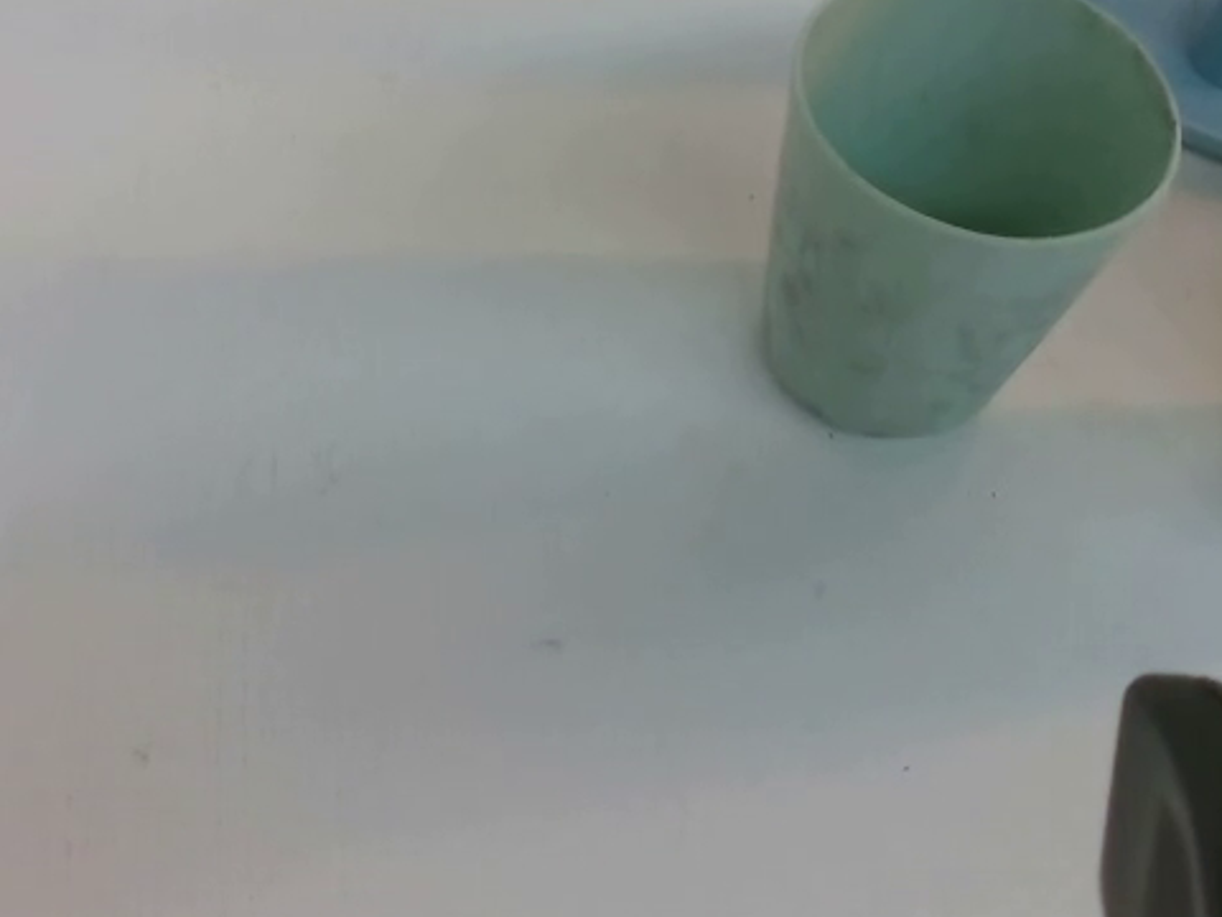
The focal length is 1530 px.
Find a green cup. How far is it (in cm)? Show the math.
Position in the image: (961, 205)
Opposite edges: (767, 364), (1082, 0)
Apparent span = sqrt((1082 - 767)^2 + (364 - 0)^2) = 481 px
Actual span ≈ 10.8 cm
Depth = focal length * actual span / apparent span = 1530 * 10.8 / 481 = 34.4 cm
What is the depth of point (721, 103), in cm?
43.4
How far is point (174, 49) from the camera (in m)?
0.416
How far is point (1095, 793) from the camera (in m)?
0.323
